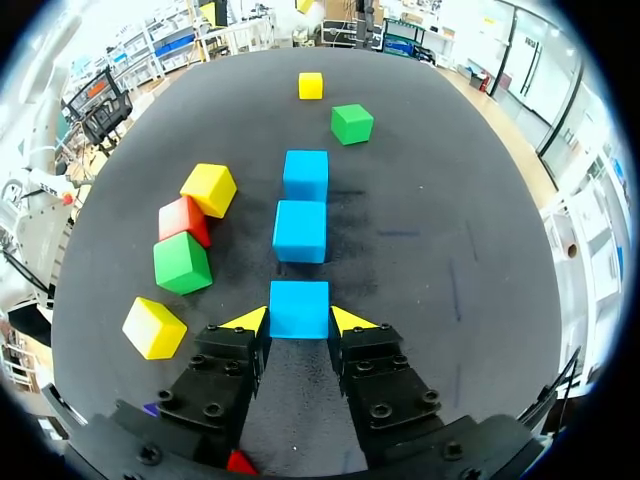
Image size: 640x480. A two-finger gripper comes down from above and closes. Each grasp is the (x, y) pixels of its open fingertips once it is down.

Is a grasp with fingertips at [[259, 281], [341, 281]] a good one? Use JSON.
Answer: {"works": false, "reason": "misses"}

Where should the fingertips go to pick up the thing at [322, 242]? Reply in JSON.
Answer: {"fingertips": [[264, 237], [340, 239]]}

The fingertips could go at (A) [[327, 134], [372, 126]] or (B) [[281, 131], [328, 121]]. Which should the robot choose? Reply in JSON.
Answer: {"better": "A", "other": "finger_hits_object"}

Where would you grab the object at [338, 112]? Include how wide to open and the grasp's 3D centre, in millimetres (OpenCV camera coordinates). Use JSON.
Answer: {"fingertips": [[314, 127], [384, 132]], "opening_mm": 74, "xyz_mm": [46, -107, 197]}

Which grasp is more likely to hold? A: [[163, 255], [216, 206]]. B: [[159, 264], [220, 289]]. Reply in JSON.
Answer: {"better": "B", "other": "finger_hits_object"}

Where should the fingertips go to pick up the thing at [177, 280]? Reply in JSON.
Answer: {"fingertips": [[157, 228], [231, 228]]}

